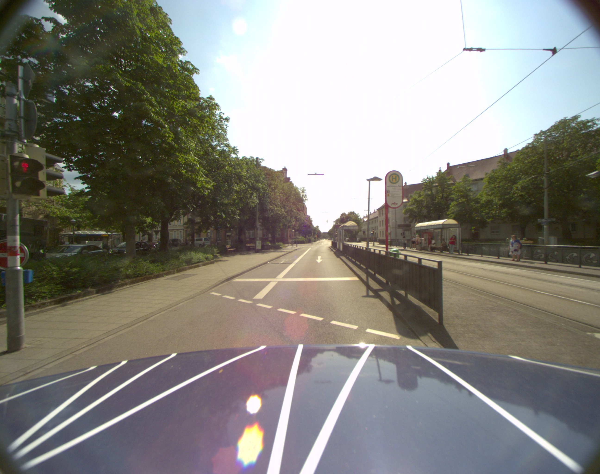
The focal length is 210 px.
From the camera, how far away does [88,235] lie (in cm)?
3410

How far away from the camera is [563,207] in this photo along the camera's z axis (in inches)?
795

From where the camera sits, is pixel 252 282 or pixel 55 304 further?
pixel 252 282

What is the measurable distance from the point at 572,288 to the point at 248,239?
46319 mm

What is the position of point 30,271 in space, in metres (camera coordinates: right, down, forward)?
(-6.77, 0.80, 5.27)

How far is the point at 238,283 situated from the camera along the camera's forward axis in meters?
8.24

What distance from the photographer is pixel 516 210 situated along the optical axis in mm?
23576

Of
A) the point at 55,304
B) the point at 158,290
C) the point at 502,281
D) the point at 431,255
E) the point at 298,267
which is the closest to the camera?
the point at 55,304

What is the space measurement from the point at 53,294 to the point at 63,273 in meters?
0.54

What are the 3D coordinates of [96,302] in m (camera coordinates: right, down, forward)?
(-5.51, 1.69, 5.67)

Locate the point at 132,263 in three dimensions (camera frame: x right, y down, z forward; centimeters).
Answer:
(-643, 91, 800)

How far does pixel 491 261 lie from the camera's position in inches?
520

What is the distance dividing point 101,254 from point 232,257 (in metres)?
8.45

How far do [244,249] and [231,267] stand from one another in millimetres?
13213

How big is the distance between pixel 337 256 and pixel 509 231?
42.2 metres

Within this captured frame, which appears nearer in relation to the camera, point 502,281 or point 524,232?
point 502,281

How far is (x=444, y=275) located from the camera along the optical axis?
912 centimetres

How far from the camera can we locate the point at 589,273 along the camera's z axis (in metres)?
8.72

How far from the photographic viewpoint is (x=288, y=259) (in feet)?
57.3

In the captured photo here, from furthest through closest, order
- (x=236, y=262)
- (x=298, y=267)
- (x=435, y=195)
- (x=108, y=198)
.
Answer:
(x=435, y=195), (x=236, y=262), (x=298, y=267), (x=108, y=198)

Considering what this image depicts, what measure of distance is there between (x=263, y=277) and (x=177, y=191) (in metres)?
6.85

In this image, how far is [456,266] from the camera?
38.9 feet

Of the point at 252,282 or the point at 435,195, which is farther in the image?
the point at 435,195
